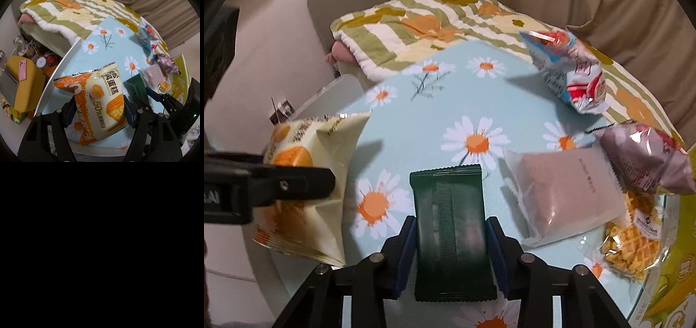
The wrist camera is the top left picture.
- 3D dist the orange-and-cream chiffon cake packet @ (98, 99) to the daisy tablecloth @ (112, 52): 148 mm
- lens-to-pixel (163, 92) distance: 242 mm
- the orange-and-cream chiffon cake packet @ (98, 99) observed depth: 86 mm
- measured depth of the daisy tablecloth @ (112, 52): 197 mm
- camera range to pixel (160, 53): 680 mm
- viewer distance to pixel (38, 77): 470 mm
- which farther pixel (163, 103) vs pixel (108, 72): Pixel (163, 103)
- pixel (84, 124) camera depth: 84 mm
